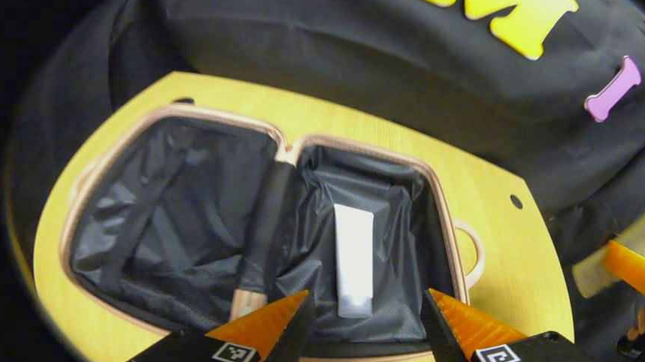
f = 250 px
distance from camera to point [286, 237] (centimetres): 26
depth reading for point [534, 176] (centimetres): 54
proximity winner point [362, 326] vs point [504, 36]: point [362, 326]
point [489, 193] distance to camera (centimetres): 47
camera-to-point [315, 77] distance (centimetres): 47
